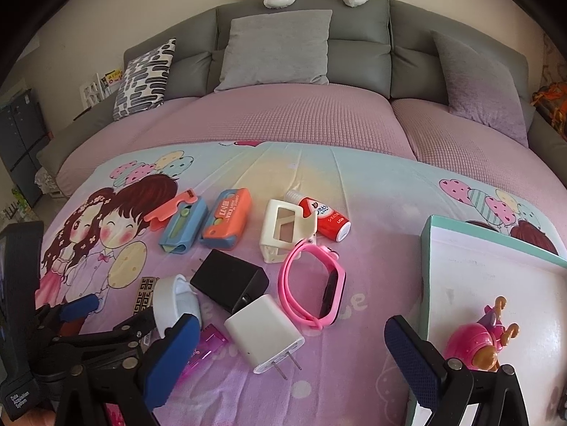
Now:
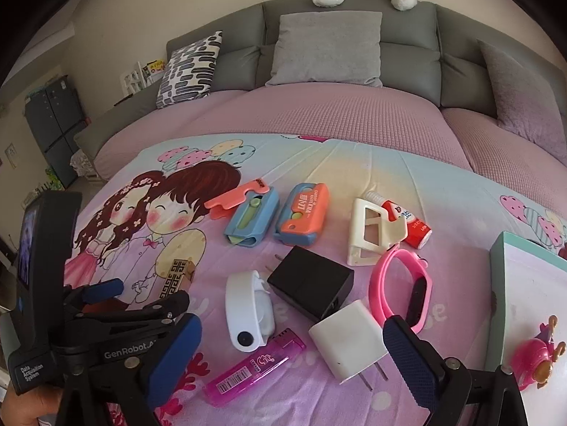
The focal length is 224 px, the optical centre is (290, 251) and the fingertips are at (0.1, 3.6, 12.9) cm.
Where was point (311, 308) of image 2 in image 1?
[225, 304]
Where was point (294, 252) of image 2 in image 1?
[211, 255]
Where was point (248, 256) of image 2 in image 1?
[180, 262]
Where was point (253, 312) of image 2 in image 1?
[174, 312]
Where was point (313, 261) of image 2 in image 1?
[227, 262]
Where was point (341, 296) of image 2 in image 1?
[253, 292]
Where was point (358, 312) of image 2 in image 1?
[265, 305]
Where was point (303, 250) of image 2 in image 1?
[219, 253]
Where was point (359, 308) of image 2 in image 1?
[266, 302]
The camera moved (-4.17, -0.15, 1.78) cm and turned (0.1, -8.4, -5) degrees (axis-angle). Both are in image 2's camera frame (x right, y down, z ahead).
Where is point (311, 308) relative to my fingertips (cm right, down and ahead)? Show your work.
In image 1: (225, 304)
Lens distortion: too large to triangulate
Depth ≈ 13.9 cm
Right of the camera = (x - centre x) · depth / focal length = (311 - 290) · 13.9 / 224 = 1.3 cm
Down from the camera = (y - centre y) · depth / focal length = (308 - 251) · 13.9 / 224 = 3.5 cm
Offset = (right, down, depth) - fingertips = (1.3, 3.5, 13.9) - (0.1, 3.6, 12.9) = (1.2, -0.1, 1.0) cm
Would closing now pinch that exact spot? maybe
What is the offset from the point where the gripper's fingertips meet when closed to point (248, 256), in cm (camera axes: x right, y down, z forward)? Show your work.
In image 1: (180, 262)
Lens distortion: too large to triangulate
Depth ≈ 20.0 cm
Right of the camera = (x - centre x) · depth / focal length = (248 - 290) · 20.0 / 224 = -3.8 cm
Down from the camera = (y - centre y) · depth / focal length = (256 - 251) · 20.0 / 224 = 0.4 cm
Offset = (right, down, depth) - fingertips = (-3.8, 0.4, 20.0) - (0.1, 3.6, 12.9) = (-3.9, -3.2, 7.1) cm
Would closing now pinch that exact spot? no
